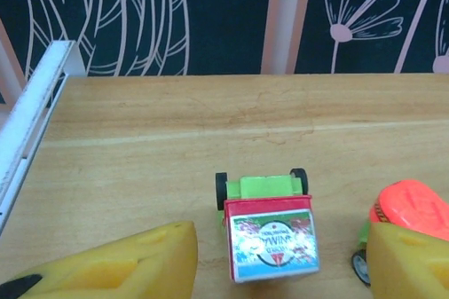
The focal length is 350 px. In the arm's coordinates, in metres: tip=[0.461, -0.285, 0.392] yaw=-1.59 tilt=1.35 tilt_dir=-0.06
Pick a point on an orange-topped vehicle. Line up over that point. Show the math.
Orange-topped vehicle: pixel (407, 204)
Spot straight below the gripper: (277, 255)
Gap right in the image ≈ 0.048 m
Gap up in the image ≈ 0.024 m
Image right, in the arm's axes = (cos(yaw), sin(yaw)) = (cos(-1.59), sin(-1.59)) = (-0.019, -1.000)
Image up, in the arm's axes = (-sin(yaw), cos(yaw)) = (1.000, -0.019)
Move = gap right × image right + gap up × image up = 0.048 × (-0.019, -1.000) + 0.024 × (1.000, -0.019) = (0.023, -0.048) m
Goal = tip + move = (0.461, -0.285) + (0.023, -0.048) = (0.484, -0.333) m
Distance to move = √(0.023² + (-0.048)²) = 0.053 m
Lined up already (within 0.02 m)? 0.053 ≥ 0.02, so no
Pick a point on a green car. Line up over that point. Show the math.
Green car: pixel (289, 184)
Spot straight below the gripper: (277, 255)
Gap right in the image ≈ 0.004 m
Gap up in the image ≈ 0.022 m
Image right, in the arm's axes = (cos(yaw), sin(yaw)) = (cos(-1.59), sin(-1.59)) = (-0.019, -1.000)
Image up, in the arm's axes = (-sin(yaw), cos(yaw)) = (1.000, -0.019)
Move = gap right × image right + gap up × image up = 0.004 × (-0.019, -1.000) + 0.022 × (1.000, -0.019) = (0.022, -0.004) m
Goal = tip + move = (0.461, -0.285) + (0.022, -0.004) = (0.483, -0.289) m
Distance to move = √(0.022² + (-0.004)²) = 0.022 m
Lined up already (within 0.02 m)? 0.022 ≥ 0.02, so no
